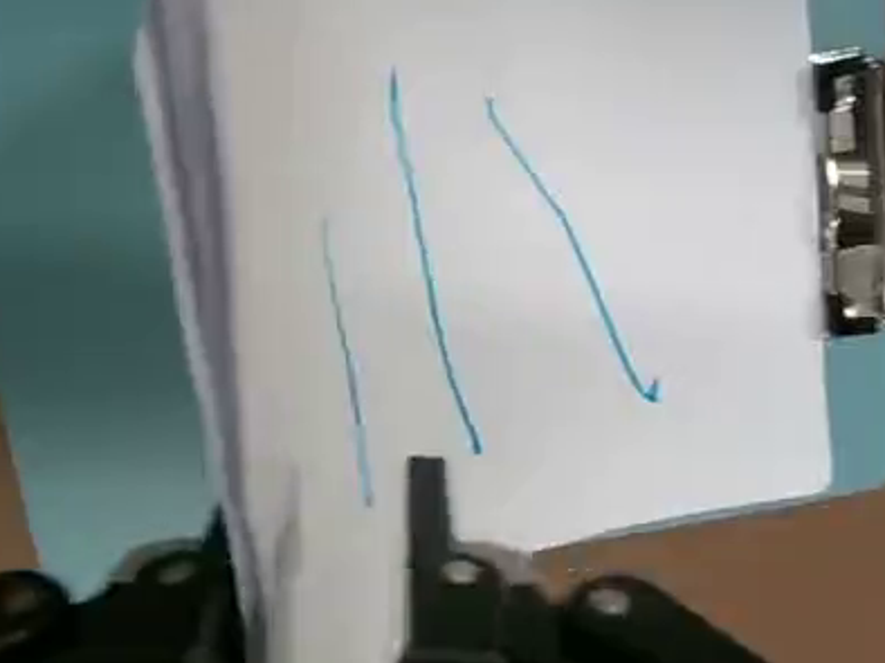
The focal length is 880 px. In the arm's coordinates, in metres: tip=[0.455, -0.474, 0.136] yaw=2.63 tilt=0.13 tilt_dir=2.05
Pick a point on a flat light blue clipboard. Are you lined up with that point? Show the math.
Flat light blue clipboard: at (39, 189)
Spot straight below the gripper: (346, 504)
Offset right in the image ≈ -0.091 m
Offset up in the image ≈ 0.037 m
Image right, in the arm's axes = (cos(yaw), sin(yaw)) = (cos(2.63), sin(2.63)) = (-0.872, 0.490)
Image up, in the arm's axes = (-sin(yaw), cos(yaw)) = (-0.490, -0.872)
Move = offset right * image right + offset up * image up = -0.091 * (-0.872, 0.490) + 0.037 * (-0.490, -0.872) = (0.061, -0.077) m
New position = tip + move = (0.455, -0.474) + (0.061, -0.077) = (0.516, -0.551) m
Distance to move = sqrt(0.061^2 + (-0.077)^2) = 0.098 m
Lined up (within 0.02 m)? 0.098 >= 0.02, so no
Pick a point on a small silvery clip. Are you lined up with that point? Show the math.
Small silvery clip: at (856, 194)
Spot straight below the gripper: (346, 504)
Offset right in the image ≈ 0.181 m
Offset up in the image ≈ 0.031 m
Image right, in the arm's axes = (cos(yaw), sin(yaw)) = (cos(2.63), sin(2.63)) = (-0.872, 0.490)
Image up, in the arm's axes = (-sin(yaw), cos(yaw)) = (-0.490, -0.872)
Move = offset right * image right + offset up * image up = 0.181 * (-0.872, 0.490) + 0.031 * (-0.490, -0.872) = (-0.173, 0.062) m
New position = tip + move = (0.455, -0.474) + (-0.173, 0.062) = (0.282, -0.412) m
Distance to move = sqrt((-0.173)^2 + 0.062^2) = 0.184 m
Lined up (within 0.02 m)? 0.184 >= 0.02, so no
